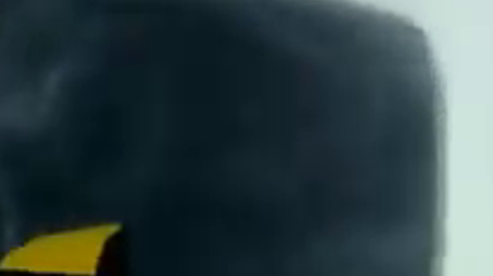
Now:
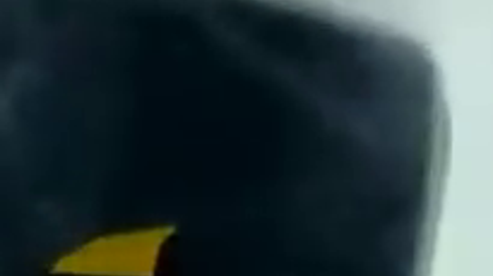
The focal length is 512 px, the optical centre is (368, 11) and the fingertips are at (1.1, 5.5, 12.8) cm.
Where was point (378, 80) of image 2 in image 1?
[379, 57]
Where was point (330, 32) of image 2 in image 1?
[333, 17]
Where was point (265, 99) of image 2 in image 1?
[288, 77]
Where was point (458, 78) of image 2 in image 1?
[447, 51]
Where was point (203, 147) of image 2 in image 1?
[238, 123]
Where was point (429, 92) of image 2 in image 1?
[425, 65]
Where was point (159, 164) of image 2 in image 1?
[201, 143]
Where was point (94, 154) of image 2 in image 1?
[140, 139]
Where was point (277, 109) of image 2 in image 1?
[299, 84]
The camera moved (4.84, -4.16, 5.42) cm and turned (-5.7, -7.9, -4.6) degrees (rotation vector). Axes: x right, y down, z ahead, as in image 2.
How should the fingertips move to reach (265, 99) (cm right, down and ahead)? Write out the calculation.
In image 1: (288, 77)
Lens distortion: small
Without the rotation = (288, 77) rotated by (5.7, 7.9, 4.6) degrees = (357, 22)
Shift in x = 357 - 265 = 92 px
Pixels from centre = 357 - 368 = -11 px
Depth = (focal length · move right - pixels from centre · move ahead) / shift = (512 · 4.84 - (-11) · 5.42) / 92 = (2478.08 - (-59.62)) / 92 = 2537.7 / 92 = 27.6 cm
Right of the camera ≈ -5.7 cm
Down from the camera ≈ 4.9 cm
From the fingertips = (right, down, depth) - fingertips = (-5.7, 4.9, 27.6) - (1.1, 5.5, 12.8) = (-6.8, -0.6, 14.8) cm
If I closed now, would that point be between the fingertips? no
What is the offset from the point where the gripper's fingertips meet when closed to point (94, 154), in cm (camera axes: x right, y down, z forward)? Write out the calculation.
In image 1: (140, 139)
Lens distortion: too large to triangulate
Estimated depth ≈ 24.6 cm
Right of the camera ≈ -15.1 cm
Down from the camera ≈ 8.0 cm
From the fingertips = (right, down, depth) - fingertips = (-15.1, 8.0, 24.6) - (1.1, 5.5, 12.8) = (-16.2, 2.5, 11.8) cm
If I closed now, would that point be between the fingertips? no
